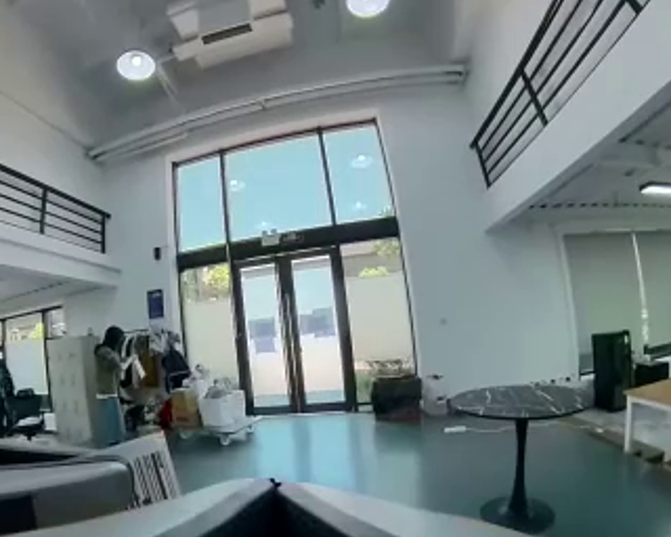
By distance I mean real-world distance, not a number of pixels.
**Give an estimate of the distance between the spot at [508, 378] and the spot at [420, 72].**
~4101 millimeters

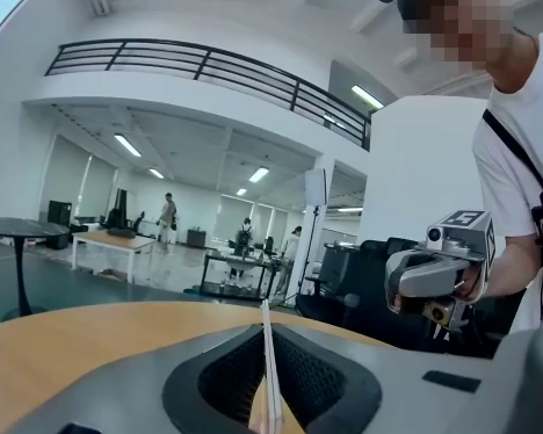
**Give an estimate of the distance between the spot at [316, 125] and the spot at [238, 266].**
~2146 millimeters

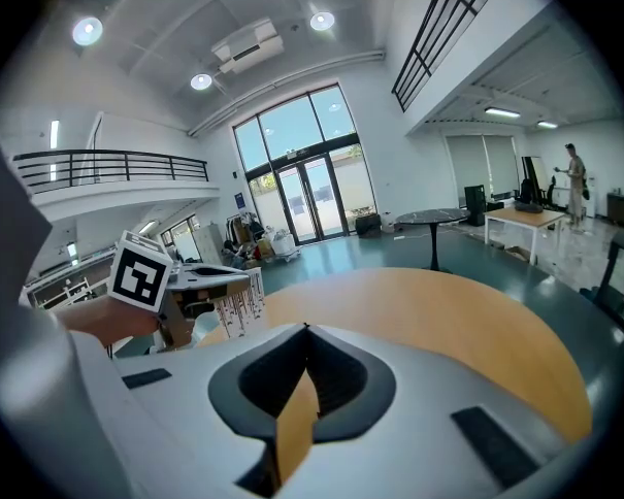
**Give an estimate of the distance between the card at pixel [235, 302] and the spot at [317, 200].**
~3990 millimeters

